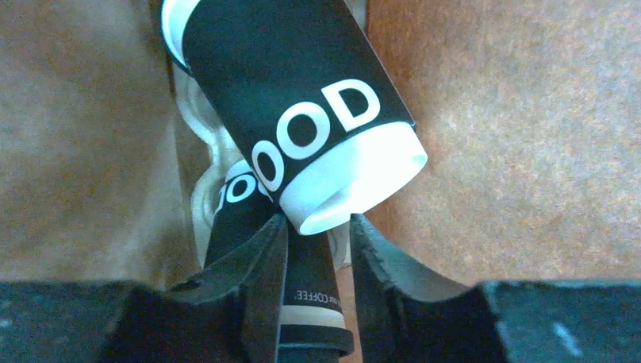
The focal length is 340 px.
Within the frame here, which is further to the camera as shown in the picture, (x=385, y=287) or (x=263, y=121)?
(x=263, y=121)

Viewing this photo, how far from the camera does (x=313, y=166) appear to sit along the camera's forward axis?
142mm

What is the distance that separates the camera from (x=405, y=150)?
0.142 meters

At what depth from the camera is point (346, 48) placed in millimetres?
147

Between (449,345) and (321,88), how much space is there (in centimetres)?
11.6

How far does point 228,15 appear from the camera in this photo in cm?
15.2

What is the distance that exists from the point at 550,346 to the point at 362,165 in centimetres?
11.0

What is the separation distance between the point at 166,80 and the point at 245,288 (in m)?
0.193

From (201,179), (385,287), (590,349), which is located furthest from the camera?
(201,179)

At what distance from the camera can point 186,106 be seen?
0.234 metres

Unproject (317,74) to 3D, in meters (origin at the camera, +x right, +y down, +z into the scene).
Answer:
(-0.001, -0.044, 0.142)

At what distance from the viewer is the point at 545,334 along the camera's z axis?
31 mm

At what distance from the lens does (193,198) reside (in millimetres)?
261

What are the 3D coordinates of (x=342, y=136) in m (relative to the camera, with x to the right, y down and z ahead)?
(0.009, -0.018, 0.138)

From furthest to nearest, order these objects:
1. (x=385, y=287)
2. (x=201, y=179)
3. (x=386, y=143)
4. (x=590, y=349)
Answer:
1. (x=201, y=179)
2. (x=386, y=143)
3. (x=385, y=287)
4. (x=590, y=349)

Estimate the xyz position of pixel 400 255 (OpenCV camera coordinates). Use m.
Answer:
(0.022, 0.021, 0.096)

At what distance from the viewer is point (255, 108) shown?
0.151 metres

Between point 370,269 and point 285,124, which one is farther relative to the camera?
point 285,124

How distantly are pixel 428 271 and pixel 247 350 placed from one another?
0.046 metres

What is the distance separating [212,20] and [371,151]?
95 millimetres

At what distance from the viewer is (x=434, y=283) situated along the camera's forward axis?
0.074 metres

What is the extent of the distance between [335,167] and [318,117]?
22 millimetres

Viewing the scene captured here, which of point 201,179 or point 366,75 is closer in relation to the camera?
point 366,75
